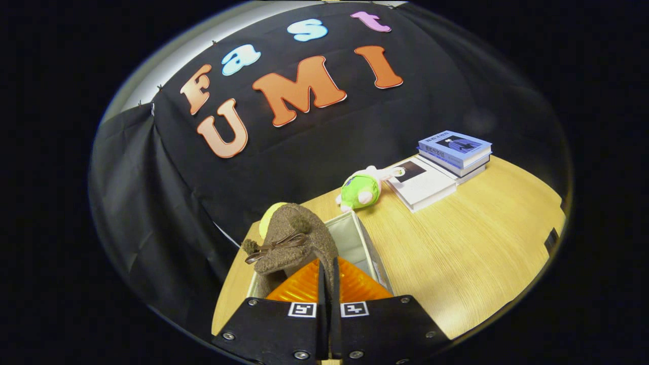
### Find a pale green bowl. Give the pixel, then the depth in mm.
I can't find the pale green bowl in this picture.

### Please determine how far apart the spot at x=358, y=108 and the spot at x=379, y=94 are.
136 mm

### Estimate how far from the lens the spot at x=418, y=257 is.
286 mm

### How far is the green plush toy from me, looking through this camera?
469 mm

